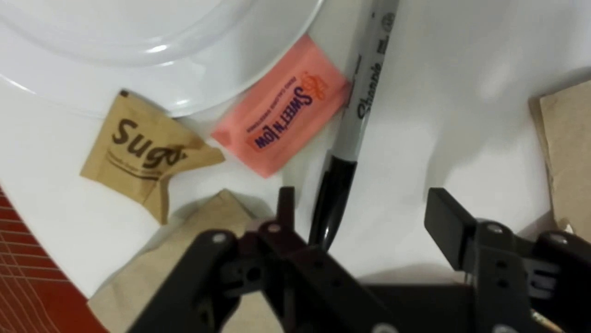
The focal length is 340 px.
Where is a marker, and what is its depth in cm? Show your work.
Position in the image: (355, 122)
Edge pixels: (341, 119), (365, 126)
Size in pixels = √((365 - 341)² + (126 - 119)²) = 25 px
True size ≈ 1.1 cm
Depth = focal length · true size / size in pixels = 340 · 1.1 / 25 = 15.0 cm
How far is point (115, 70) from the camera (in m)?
0.140
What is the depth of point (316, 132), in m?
0.159
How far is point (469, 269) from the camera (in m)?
0.128
